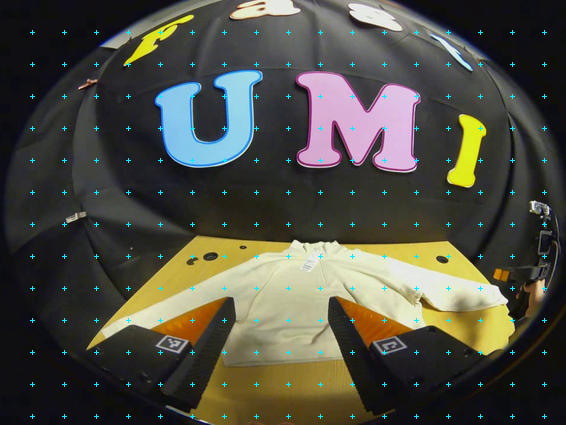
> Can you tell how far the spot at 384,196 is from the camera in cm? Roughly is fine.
53 centimeters.
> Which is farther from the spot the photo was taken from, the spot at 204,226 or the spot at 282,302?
The spot at 204,226.
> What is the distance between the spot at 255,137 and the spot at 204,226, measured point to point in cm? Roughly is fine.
43 centimeters.
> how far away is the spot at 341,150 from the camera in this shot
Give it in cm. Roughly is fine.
46 centimeters.
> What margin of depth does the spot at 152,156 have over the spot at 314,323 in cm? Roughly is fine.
18 centimeters.
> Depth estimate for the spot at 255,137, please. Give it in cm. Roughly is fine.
46 centimeters.
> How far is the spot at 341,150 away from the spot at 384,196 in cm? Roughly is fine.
22 centimeters.
